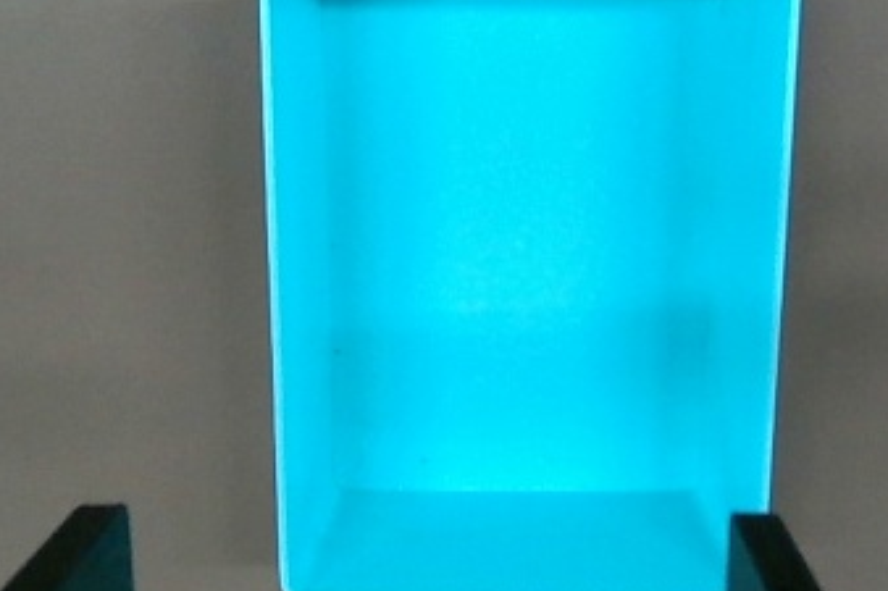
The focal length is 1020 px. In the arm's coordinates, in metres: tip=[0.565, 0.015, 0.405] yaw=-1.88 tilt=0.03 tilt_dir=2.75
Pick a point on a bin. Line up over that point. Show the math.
Bin: at (526, 292)
Going straight down, the gripper lands at: (480, 164)
Offset right in the image ≈ 0.025 m
Offset up in the image ≈ -0.073 m
Image right, in the arm's axes = (cos(yaw), sin(yaw)) = (cos(-1.88), sin(-1.88)) = (-0.304, -0.953)
Image up, in the arm's axes = (-sin(yaw), cos(yaw)) = (0.953, -0.304)
Move = offset right * image right + offset up * image up = 0.025 * (-0.304, -0.953) + (-0.073) * (0.953, -0.304) = (-0.077, -0.002) m
Goal = tip + move = (0.565, 0.015) + (-0.077, -0.002) = (0.488, 0.013) m
Length of the move = sqrt((-0.077)^2 + (-0.002)^2) = 0.077 m
Lined up before the move (within 0.02 m)? 0.077 >= 0.02, so no
